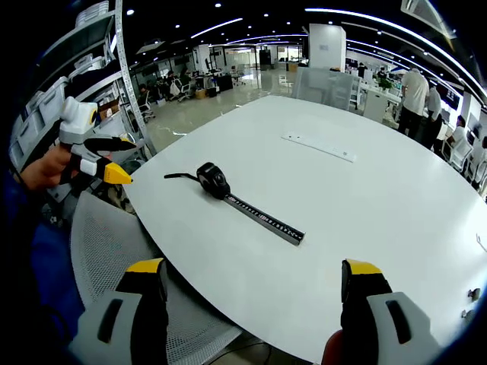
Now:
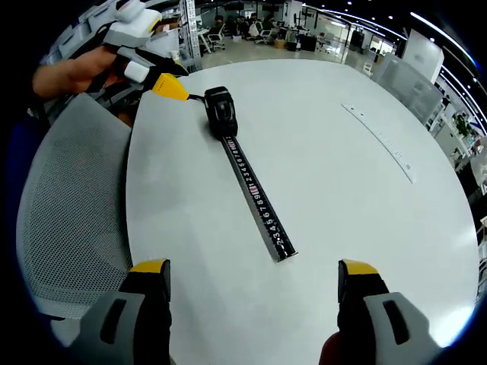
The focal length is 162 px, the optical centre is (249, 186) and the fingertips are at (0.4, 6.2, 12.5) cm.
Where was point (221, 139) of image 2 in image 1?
[223, 198]
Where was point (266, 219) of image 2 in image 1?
[279, 227]
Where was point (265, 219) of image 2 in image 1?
[279, 228]
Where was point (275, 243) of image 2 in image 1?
[292, 236]
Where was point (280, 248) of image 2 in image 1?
[295, 236]
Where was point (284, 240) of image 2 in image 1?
[294, 232]
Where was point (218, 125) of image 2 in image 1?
[218, 189]
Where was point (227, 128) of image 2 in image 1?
[224, 190]
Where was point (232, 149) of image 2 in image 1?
[234, 201]
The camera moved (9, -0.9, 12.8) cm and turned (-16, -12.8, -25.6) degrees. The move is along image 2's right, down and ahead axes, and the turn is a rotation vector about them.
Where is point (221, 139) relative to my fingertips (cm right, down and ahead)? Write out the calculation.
In image 1: (223, 198)
Lens distortion: small
Corrected for the turn = (223, 198) rotated by (16, 12.8, 25.6) degrees = (266, 149)
Shift in x = 266 − 221 = 45 px
Pixels from centre = 266 − 249 = 17 px
Depth = (focal length × move right − pixels from centre × move ahead) ÷ shift = (162 × 9 − 17 × 12.8) ÷ 45 = (1458 − 217.6) ÷ 45 = 1240.4 ÷ 45 = 27.6 cm
Right of the camera ≈ -4.9 cm
Down from the camera ≈ -8.4 cm
From the fingertips = (right, down, depth) − fingertips = (-4.9, -8.4, 27.6) − (0.4, 6.2, 12.5) = (-5.3, -14.6, 15.1) cm
Between the fingers? no
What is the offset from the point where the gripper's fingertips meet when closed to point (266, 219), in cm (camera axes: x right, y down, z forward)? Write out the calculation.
In image 1: (279, 227)
Lens distortion: small
Corrected for the turn = (279, 227) rotated by (16, 12.8, 25.6) degrees = (304, 200)
Shift in x = 304 − 266 = 38 px
Pixels from centre = 304 − 249 = 55 px
Depth = (focal length × move right − pixels from centre × move ahead) ÷ shift = (162 × 9 − 55 × 12.8) ÷ 38 = (1458 − 704) ÷ 38 = 754 ÷ 38 = 19.8 cm
Right of the camera = (x − centre x) × depth ÷ focal length = (266 − 249) × 19.8 ÷ 162 = 2.1 cm
Down from the camera = (y − centre y) × depth ÷ focal length = (219 − 186) × 19.8 ÷ 162 = 4.0 cm
From the fingertips = (right, down, depth) − fingertips = (2.1, 4.0, 19.8) − (0.4, 6.2, 12.5) = (1.7, -2.2, 7.3) cm
Between the fingers? no
